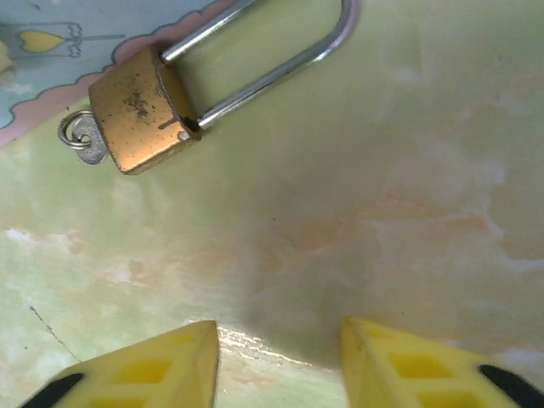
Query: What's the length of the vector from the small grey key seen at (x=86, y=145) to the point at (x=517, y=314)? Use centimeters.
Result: 14.0
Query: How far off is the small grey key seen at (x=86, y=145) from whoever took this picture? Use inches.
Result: 4.6
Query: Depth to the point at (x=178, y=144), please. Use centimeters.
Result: 9.3
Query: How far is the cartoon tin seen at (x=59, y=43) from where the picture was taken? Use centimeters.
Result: 8.5
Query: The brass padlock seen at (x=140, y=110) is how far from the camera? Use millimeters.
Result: 93
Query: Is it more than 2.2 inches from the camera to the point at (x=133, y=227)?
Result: Yes
